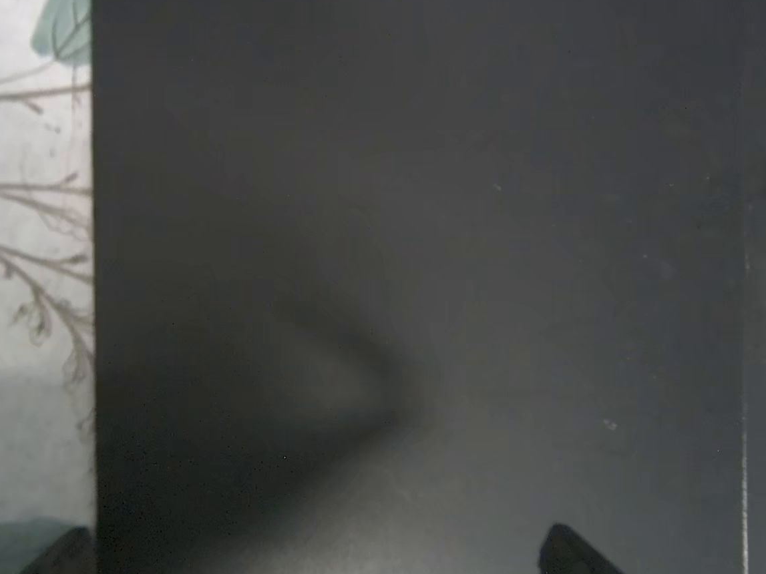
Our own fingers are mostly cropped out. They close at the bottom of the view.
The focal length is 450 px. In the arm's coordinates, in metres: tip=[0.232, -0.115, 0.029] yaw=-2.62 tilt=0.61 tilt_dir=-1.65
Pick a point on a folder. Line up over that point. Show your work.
Folder: at (439, 243)
Spot straight below the gripper: (290, 525)
Offset right in the picture: about 0.040 m
Offset up in the picture: about 0.064 m
Picture right, in the arm's axes = (cos(yaw), sin(yaw)) = (cos(-2.62), sin(-2.62)) = (-0.867, -0.498)
Picture up, in the arm's axes = (-sin(yaw), cos(yaw)) = (0.498, -0.867)
Move = offset right * picture right + offset up * picture up = 0.040 * (-0.867, -0.498) + 0.064 * (0.498, -0.867) = (-0.003, -0.075) m
Target = tip + move = (0.232, -0.115) + (-0.003, -0.075) = (0.229, -0.190) m
Length of the move = sqrt((-0.003)^2 + (-0.075)^2) = 0.075 m
Lined up before the move (within 0.02 m)? 0.075 >= 0.02, so no
